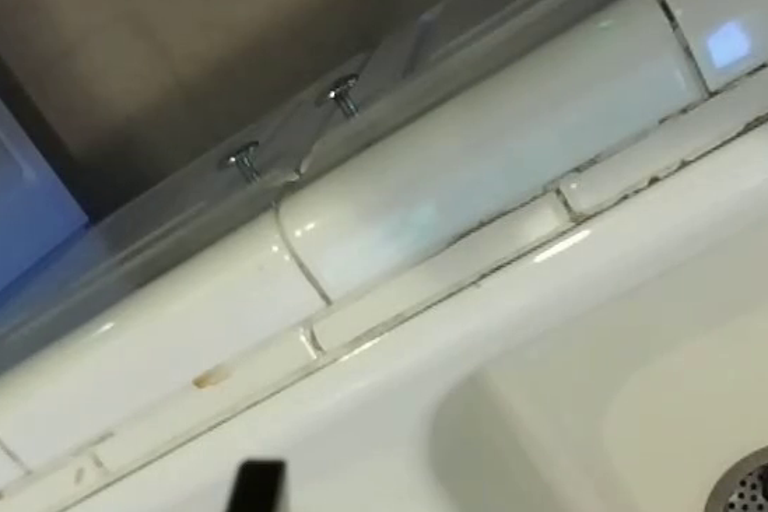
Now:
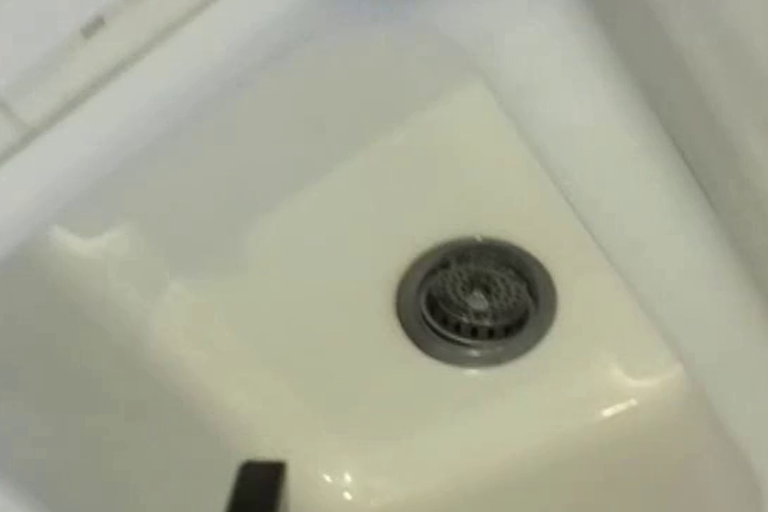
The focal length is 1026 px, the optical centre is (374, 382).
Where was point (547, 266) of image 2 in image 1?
out of view
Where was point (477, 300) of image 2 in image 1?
out of view
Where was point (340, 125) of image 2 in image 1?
out of view
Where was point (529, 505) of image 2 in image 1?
out of view
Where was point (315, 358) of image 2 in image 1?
out of view
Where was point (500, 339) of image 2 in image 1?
out of view
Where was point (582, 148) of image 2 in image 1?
out of view
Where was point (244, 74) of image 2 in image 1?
out of view
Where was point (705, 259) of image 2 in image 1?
out of view
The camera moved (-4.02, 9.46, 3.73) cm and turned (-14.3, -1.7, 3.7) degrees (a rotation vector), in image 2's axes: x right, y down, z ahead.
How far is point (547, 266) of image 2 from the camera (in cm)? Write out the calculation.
In image 1: out of view, so can't triangulate
Depth by eye ≈ 71.8 cm
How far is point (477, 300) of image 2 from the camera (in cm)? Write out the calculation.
In image 1: out of view, so can't triangulate
Depth by eye ≈ 74.4 cm
